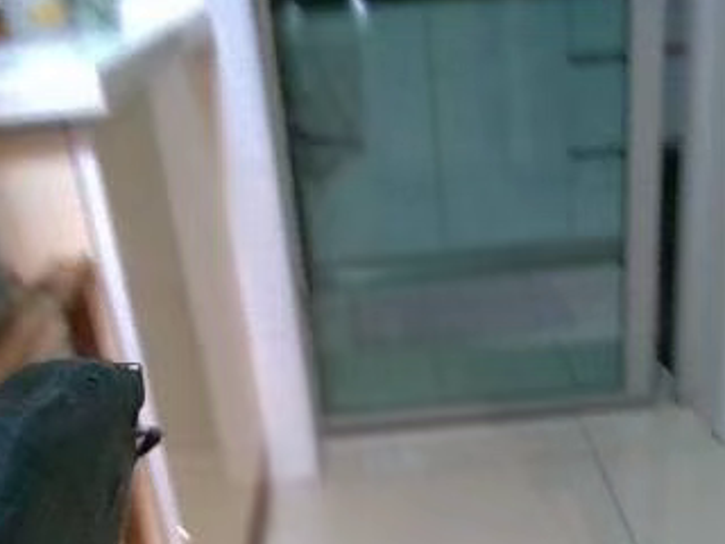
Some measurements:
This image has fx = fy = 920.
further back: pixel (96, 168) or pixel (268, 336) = Pixel (268, 336)
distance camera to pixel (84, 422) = 3.2 inches
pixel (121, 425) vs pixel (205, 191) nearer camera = Pixel (121, 425)
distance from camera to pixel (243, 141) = 47.7 inches
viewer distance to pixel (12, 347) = 26.4 inches
